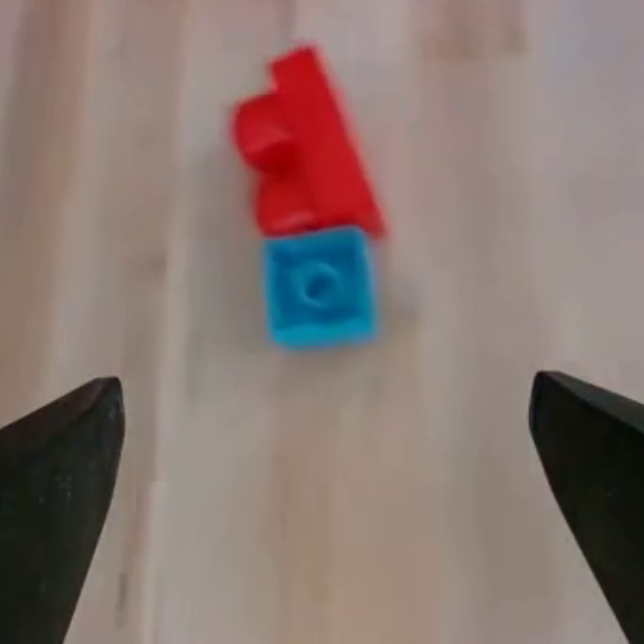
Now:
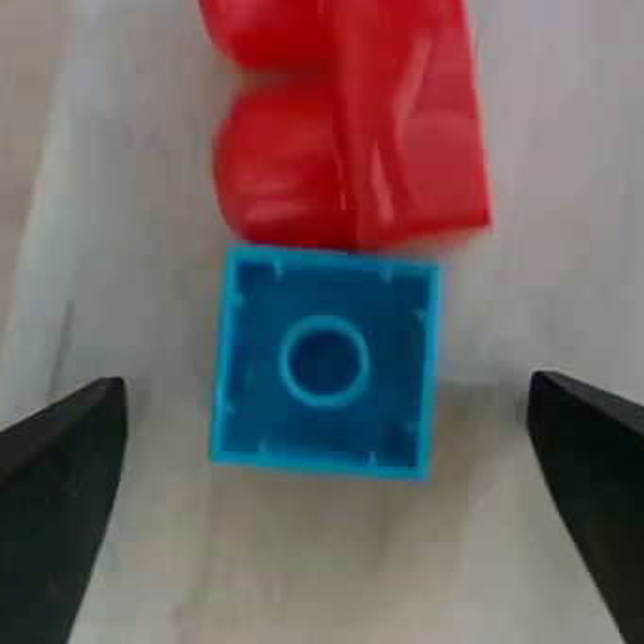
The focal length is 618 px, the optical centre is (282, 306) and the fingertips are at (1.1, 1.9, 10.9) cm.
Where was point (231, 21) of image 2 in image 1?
[250, 146]
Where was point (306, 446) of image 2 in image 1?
[316, 322]
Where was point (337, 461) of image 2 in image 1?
[330, 325]
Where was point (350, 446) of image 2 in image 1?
[337, 320]
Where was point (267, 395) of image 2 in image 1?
[295, 305]
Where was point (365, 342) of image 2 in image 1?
[335, 271]
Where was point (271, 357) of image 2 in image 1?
[294, 288]
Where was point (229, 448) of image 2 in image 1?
[280, 328]
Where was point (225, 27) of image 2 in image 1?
[247, 150]
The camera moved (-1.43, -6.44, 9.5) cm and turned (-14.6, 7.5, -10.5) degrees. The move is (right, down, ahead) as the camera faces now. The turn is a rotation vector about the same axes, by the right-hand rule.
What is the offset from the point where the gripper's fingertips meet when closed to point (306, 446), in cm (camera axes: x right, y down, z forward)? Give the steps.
Match in image 1: (316, 322)
Lens distortion: small
With the camera's turn undone = (316, 322) rotated by (14.6, -7.5, 10.5) degrees = (246, 161)
Parallax in y = 161 - 446 = -285 px
Pixels from centre = 161 - 306 = -145 px
Depth = (focal length * move down - pixels from centre * move ahead) / parallax = (618 * (-6.44) - (-145) * 9.5) / (-285) = (-3979.92 - (-1377.5)) / (-285) = -2602.42 / (-285) = 9.1 cm
Right of the camera = (x - centre x) * depth / focal length = (306 - 282) * 9.1 / 618 = 0.4 cm
Down from the camera = (y - centre y) * depth / focal length = (446 - 306) * 9.1 / 618 = 2.1 cm
Offset = (right, down, depth) - fingertips = (0.4, 2.1, 9.1) - (1.1, 1.9, 10.9) = (-0.7, 0.2, -1.8) cm
If I closed now, would that point be between the fingertips? yes
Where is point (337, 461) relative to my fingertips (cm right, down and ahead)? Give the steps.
Match in image 1: (330, 325)
Lens distortion: small
With the camera's turn undone = (330, 325) rotated by (14.6, -7.5, 10.5) degrees = (260, 167)
Parallax in y = 167 - 461 = -294 px
Pixels from centre = 167 - 306 = -139 px
Depth = (focal length * move down - pixels from centre * move ahead) / parallax = (618 * (-6.44) - (-139) * 9.5) / (-294) = (-3979.92 - (-1320.5)) / (-294) = -2659.42 / (-294) = 9.0 cm
Right of the camera = (x - centre x) * depth / focal length = (337 - 282) * 9.0 / 618 = 0.8 cm
Down from the camera = (y - centre y) * depth / focal length = (461 - 306) * 9.0 / 618 = 2.3 cm
Offset = (right, down, depth) - fingertips = (0.8, 2.3, 9.0) - (1.1, 1.9, 10.9) = (-0.3, 0.4, -1.9) cm
If I closed now, would that point be between the fingertips? yes
